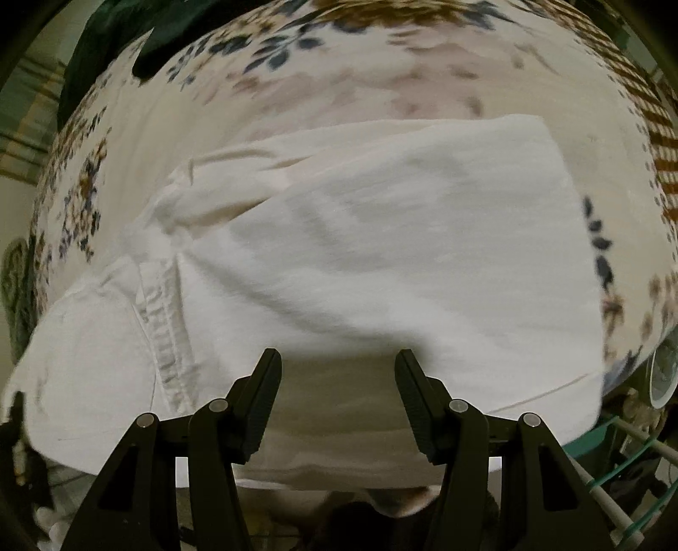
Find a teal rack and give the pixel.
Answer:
(627,441)

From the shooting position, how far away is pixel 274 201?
4.72 inches

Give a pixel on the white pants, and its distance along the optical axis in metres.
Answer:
(382, 254), 0.112 metres

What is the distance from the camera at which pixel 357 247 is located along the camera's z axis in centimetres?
11.3

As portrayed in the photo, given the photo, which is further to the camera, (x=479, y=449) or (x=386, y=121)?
(x=386, y=121)

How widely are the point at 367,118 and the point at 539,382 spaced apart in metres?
0.169

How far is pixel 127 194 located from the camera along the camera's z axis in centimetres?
18.9

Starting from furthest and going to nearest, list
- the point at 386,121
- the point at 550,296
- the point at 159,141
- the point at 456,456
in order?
the point at 159,141
the point at 386,121
the point at 550,296
the point at 456,456

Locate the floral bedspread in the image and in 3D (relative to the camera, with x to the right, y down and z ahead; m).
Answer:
[297,85], at (-0.029, -0.145, 0.144)

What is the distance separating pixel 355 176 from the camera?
108mm

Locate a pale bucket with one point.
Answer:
[665, 365]

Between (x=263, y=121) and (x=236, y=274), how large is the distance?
107mm

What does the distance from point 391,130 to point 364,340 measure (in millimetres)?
110

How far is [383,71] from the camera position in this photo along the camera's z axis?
12.9 centimetres

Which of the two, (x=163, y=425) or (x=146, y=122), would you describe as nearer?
(x=163, y=425)

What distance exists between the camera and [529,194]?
0.096 metres

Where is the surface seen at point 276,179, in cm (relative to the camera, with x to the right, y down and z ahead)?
(-3.3, -5.9, 13.1)

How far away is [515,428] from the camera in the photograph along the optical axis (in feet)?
0.208

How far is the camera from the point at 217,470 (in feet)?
0.159

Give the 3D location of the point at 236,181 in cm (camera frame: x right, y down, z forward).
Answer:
(-6.0, -6.3, 13.8)

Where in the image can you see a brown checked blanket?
(636,85)

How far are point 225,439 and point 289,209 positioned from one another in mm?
99
